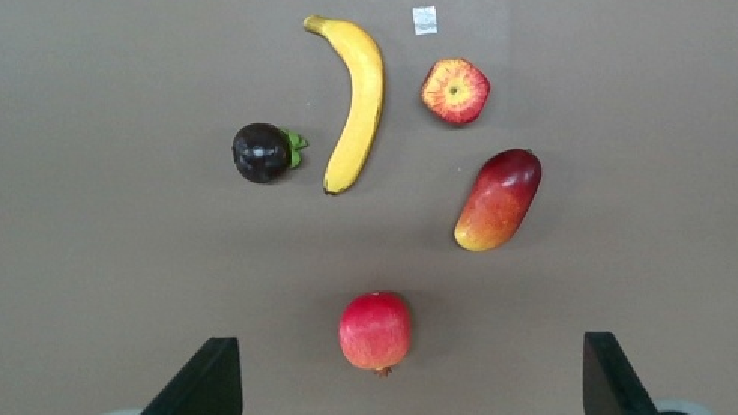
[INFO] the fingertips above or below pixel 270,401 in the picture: above
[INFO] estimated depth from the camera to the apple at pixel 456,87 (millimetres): 583
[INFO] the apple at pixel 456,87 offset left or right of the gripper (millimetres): 13 right
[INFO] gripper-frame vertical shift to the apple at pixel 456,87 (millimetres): 65 up
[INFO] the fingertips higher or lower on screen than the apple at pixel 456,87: lower
